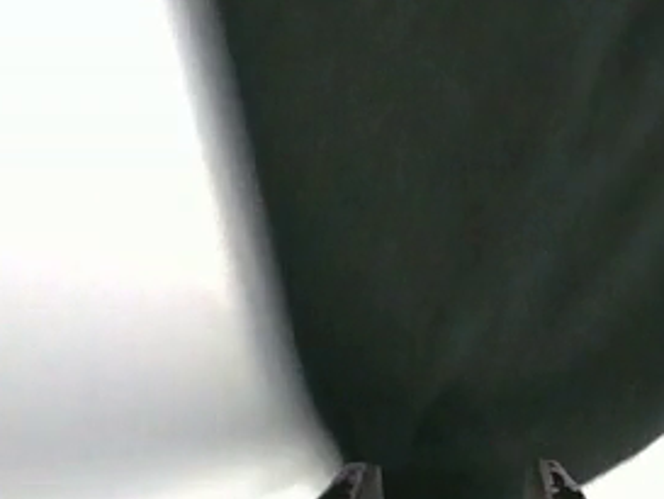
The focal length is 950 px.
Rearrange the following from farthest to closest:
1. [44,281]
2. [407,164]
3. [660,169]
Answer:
[660,169] → [407,164] → [44,281]

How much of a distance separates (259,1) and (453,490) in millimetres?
85

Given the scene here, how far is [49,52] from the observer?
116 millimetres

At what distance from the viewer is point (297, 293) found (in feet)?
0.463

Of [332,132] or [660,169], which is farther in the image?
[660,169]

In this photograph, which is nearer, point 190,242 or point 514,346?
point 190,242

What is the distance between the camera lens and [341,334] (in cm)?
14.5

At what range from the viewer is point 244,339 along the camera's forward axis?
13.7 centimetres

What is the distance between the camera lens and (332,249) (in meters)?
0.142

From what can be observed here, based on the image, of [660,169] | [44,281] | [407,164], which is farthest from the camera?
[660,169]

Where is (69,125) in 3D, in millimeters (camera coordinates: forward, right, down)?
(119, -30, -14)

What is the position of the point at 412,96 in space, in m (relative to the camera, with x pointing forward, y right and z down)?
(0.144, 0.012, -0.022)

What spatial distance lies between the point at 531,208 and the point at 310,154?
42 mm

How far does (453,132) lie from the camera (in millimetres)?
148

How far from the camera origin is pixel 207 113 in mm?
129

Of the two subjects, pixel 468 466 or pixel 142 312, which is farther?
pixel 468 466

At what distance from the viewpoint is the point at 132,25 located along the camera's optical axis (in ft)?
0.399

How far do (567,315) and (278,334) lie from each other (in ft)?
0.184

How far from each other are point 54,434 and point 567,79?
0.097m

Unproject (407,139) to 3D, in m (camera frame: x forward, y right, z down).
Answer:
(0.145, 0.011, -0.016)

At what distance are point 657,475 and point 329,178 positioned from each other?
0.111m

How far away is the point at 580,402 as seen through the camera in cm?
17.3

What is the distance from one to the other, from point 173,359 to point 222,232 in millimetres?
18
